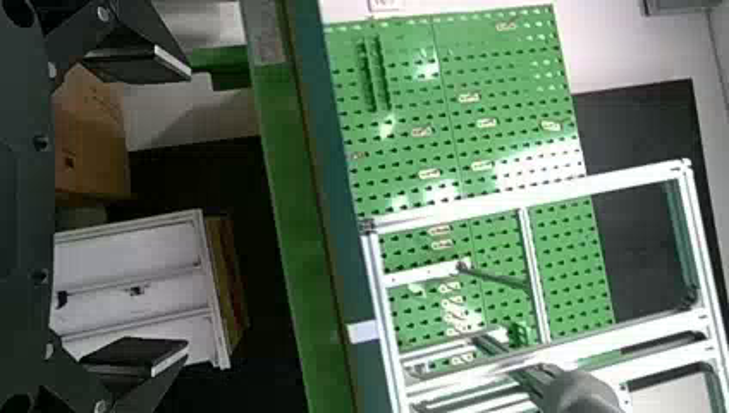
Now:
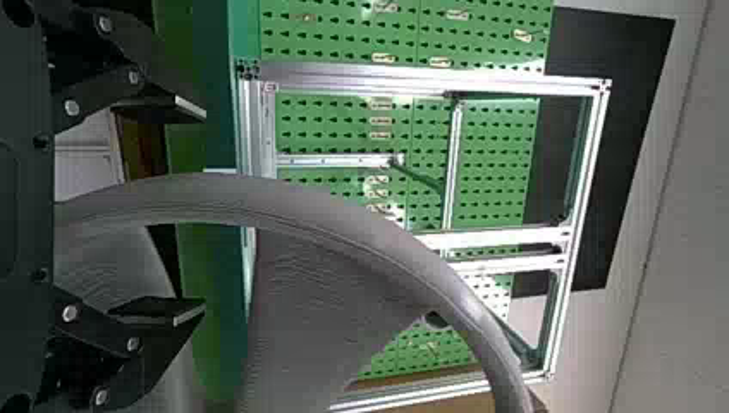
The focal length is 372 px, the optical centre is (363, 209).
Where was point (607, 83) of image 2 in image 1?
[686, 162]
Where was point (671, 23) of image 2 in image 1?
[689, 81]
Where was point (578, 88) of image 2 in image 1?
[660, 174]
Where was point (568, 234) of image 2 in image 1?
[706, 317]
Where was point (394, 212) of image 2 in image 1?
[473, 317]
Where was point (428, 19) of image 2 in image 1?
[462, 132]
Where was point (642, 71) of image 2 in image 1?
[678, 128]
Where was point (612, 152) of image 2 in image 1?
hidden
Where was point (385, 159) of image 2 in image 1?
[453, 265]
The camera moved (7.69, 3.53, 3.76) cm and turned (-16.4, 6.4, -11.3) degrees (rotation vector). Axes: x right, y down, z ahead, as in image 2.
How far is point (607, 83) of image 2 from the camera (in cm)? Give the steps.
Same point in image 1: (686, 162)
Lens distortion: small
Corrected for the turn = (686, 162) rotated by (16.4, -6.4, 11.3) degrees = (646, 117)
Shift in x = 646 − 607 = 39 px
Pixels from centre = 646 − 363 = 283 px
Depth = (focal length × move right − pixels from centre × move ahead) ÷ shift = (372 × 7.69 − 283 × 3.76) ÷ 39 = (2860.68 − 1064.08) ÷ 39 = 1796.6 ÷ 39 = 46.1 cm
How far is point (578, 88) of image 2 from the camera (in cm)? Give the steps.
Same point in image 1: (660, 174)
Lens distortion: small
Corrected for the turn = (660, 174) rotated by (16.4, -6.4, 11.3) degrees = (620, 124)
Shift in x = 620 − 578 = 42 px
Pixels from centre = 620 − 363 = 257 px
Depth = (focal length × move right − pixels from centre × move ahead) ÷ shift = (372 × 7.69 − 257 × 3.76) ÷ 42 = (2860.68 − 966.32) ÷ 42 = 1894.36 ÷ 42 = 45.1 cm
